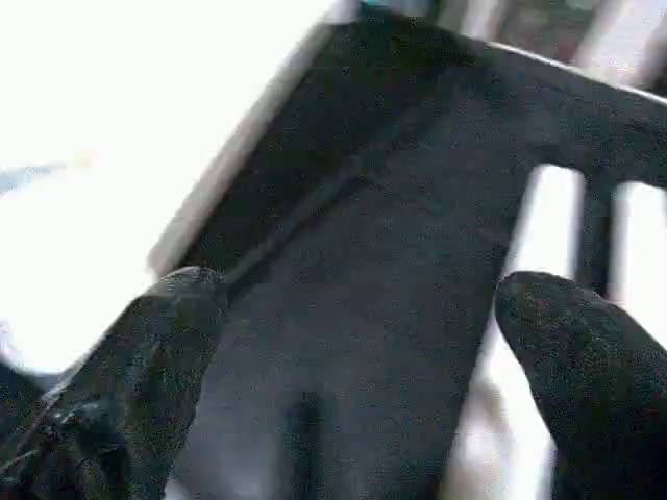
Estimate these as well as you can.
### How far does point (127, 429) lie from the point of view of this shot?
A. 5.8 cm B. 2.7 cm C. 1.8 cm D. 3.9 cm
A. 5.8 cm

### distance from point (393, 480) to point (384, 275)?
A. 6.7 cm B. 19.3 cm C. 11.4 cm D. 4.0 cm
C. 11.4 cm

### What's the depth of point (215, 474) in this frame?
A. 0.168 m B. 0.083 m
A. 0.168 m

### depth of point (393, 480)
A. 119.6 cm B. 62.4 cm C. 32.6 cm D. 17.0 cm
D. 17.0 cm

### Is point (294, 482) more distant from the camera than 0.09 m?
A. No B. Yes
B. Yes

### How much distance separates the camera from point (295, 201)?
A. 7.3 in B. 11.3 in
B. 11.3 in

